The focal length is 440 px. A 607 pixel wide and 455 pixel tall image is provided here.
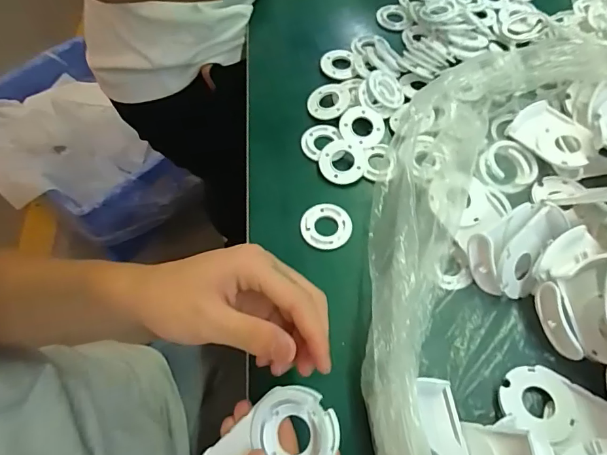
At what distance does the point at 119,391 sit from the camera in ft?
1.459

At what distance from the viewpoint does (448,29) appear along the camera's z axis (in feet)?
1.594

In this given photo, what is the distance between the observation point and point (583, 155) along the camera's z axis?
1.305 feet

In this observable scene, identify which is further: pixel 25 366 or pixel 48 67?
pixel 48 67

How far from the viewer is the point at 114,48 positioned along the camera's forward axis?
0.512 metres

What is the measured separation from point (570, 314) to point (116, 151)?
3.977ft

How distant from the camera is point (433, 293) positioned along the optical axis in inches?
13.71

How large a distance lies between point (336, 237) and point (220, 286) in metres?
0.144

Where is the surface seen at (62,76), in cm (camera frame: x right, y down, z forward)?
(-73.4, -46.1, 138.2)

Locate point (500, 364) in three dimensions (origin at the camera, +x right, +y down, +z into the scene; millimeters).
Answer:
(152, 106, 328)

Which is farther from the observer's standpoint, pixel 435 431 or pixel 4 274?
pixel 4 274

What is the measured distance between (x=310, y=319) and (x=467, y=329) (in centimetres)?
15.6

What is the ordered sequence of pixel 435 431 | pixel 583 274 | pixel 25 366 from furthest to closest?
pixel 25 366 → pixel 583 274 → pixel 435 431

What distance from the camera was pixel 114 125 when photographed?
48.07 inches

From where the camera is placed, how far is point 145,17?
1.531 feet

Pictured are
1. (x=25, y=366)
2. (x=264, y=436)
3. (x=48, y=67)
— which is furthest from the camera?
(x=48, y=67)

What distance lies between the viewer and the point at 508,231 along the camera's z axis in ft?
1.118

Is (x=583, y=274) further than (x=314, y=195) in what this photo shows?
No

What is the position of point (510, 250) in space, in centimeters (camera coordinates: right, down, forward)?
(16.2, 1.8, 33.1)

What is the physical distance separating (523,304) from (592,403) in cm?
8.4

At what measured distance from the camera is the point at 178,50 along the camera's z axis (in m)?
0.494

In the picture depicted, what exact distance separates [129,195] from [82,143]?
8.52 inches

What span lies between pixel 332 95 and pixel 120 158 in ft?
3.198
